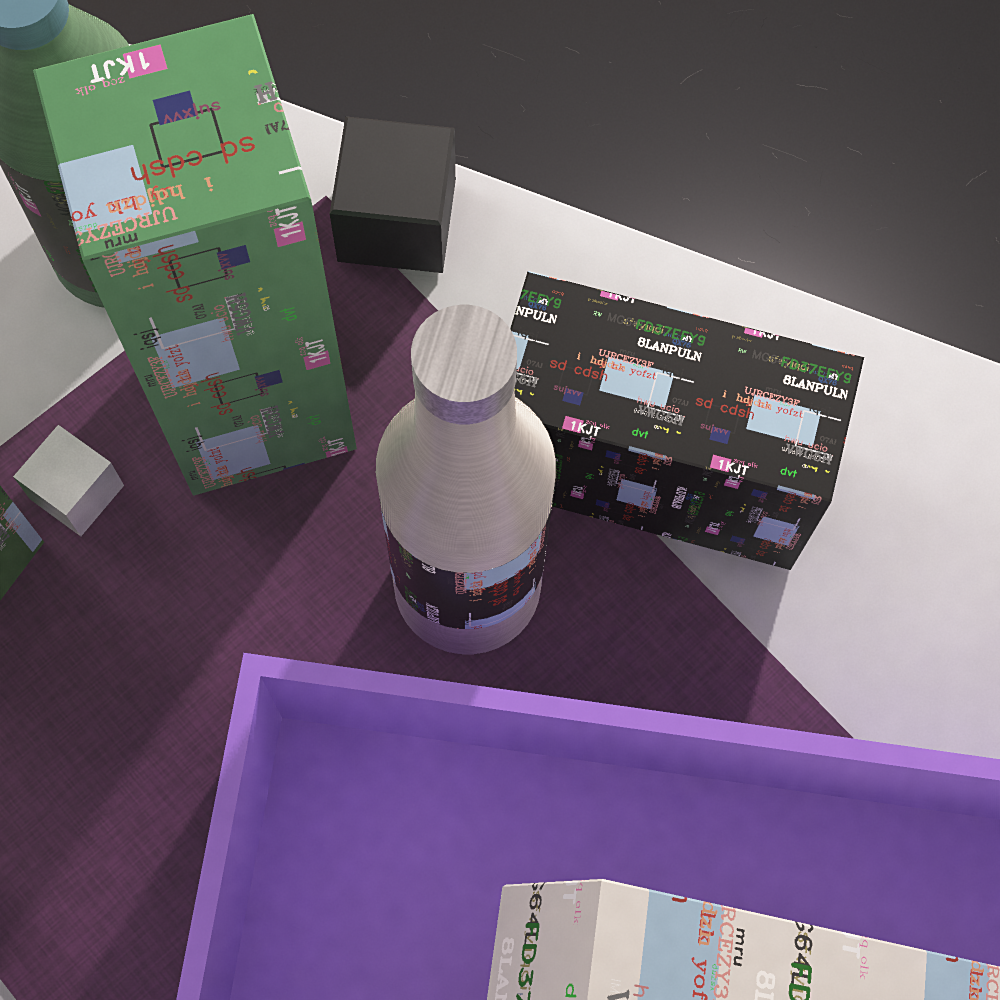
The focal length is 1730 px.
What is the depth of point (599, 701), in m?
0.690
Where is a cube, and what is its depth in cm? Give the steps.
Position in the image: (69, 480)
Opposite edges: (35, 451), (103, 508)
Span in the image = √((103 - 35)² + (508 - 451)²) = 89 px
Physical span ≈ 3.6 cm
Depth = focal length × physical span / span in the image = 1730 × 3.6 / 89 = 70.0 cm
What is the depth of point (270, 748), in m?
0.664
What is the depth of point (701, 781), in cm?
67.7
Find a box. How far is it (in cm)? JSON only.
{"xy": [683, 418], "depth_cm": 63.6}
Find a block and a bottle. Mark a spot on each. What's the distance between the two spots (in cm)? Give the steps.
Block: pixel (393, 194), depth ≈ 71.1 cm
Bottle: pixel (466, 487), depth ≈ 53.9 cm
Difference in the image plane ≈ 12.6 cm
Depth difference = 71.1 - 53.9 = 17.2 cm
Total distance = √(difference in the image plane² + depth difference²) = √(12.6² + 17.2²) = 21.3 cm
